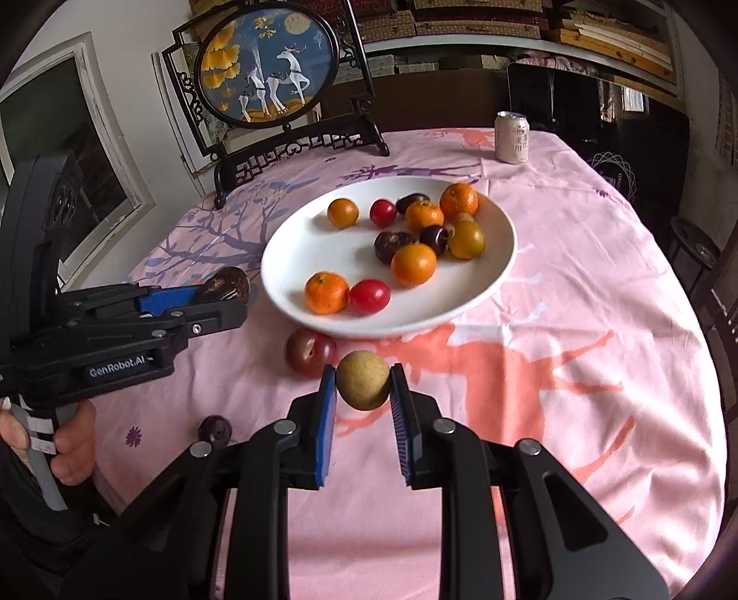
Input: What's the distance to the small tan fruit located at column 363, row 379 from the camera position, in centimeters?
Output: Maybe 10.9 cm.
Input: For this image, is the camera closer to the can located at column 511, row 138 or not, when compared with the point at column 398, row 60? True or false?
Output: true
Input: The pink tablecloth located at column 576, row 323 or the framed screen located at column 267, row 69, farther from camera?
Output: The framed screen is the farther one.
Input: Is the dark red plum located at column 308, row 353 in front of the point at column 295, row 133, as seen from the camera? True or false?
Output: true
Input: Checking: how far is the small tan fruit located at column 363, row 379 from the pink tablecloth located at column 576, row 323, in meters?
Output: Somewhere around 0.196 m.
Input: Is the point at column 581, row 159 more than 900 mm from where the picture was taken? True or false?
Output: false
